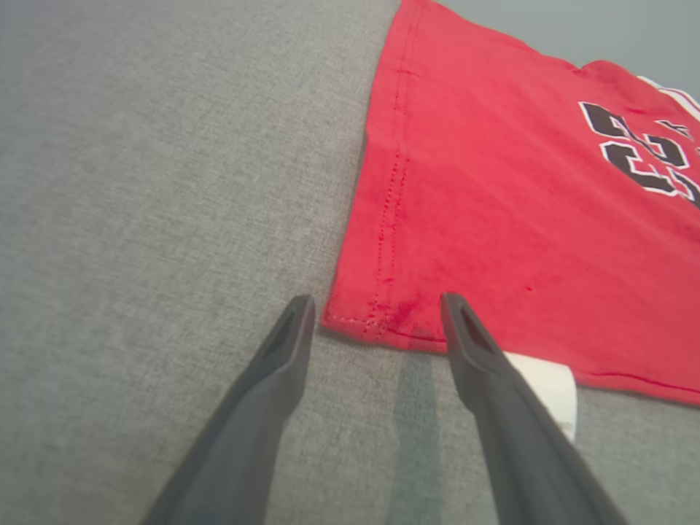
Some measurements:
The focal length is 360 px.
How far away does the spot at (243, 153) sit from the point where this was shot in cm?
About 14.1 cm
Tell me whether the spot at (471, 366) is closer to the camera than the spot at (344, 235). Answer yes or no.
Yes
Tell me by how much the spot at (93, 41) is farther from the camera than the spot at (175, 132). Give it in cm.
About 2.6 cm
Which is the far one, the spot at (195, 47) or the spot at (25, 319)?
The spot at (195, 47)
Tell me how far it is between the spot at (344, 235) and the spot at (471, 366). Give it in cm.
About 6.8 cm
Please determine how far apart the spot at (195, 47) and the spot at (175, 132) are. Give it in cm.
About 6.5 cm
